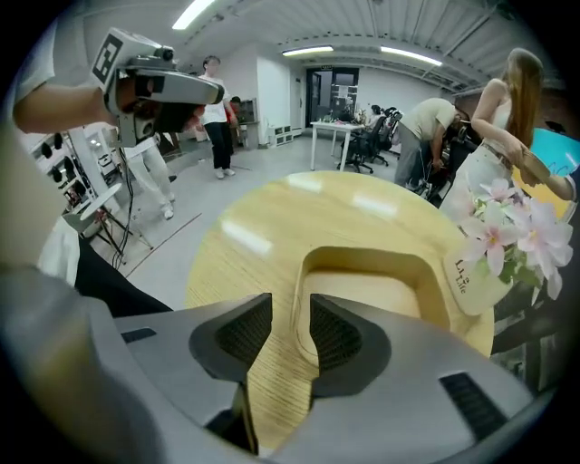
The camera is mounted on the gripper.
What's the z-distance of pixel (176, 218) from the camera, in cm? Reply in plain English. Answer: The z-distance from the camera to pixel (176, 218) is 149.2 cm.
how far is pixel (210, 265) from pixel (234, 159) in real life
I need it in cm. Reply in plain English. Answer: The distance separating pixel (234, 159) and pixel (210, 265) is roughly 361.4 cm.
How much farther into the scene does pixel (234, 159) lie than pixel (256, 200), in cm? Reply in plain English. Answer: From the camera, pixel (234, 159) is more distant than pixel (256, 200) by 272.5 cm.
